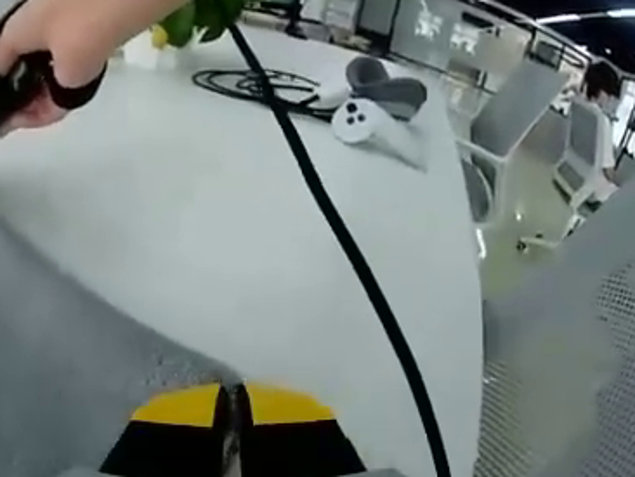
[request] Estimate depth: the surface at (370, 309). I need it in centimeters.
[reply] 23.4 centimeters
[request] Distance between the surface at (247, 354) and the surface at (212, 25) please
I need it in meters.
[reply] 0.570 meters
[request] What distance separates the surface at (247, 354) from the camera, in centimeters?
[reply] 18.0 centimeters
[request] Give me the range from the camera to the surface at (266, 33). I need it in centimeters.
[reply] 136.5 centimeters
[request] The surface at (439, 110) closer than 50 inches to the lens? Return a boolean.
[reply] True
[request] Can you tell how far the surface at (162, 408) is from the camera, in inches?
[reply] 3.4 inches
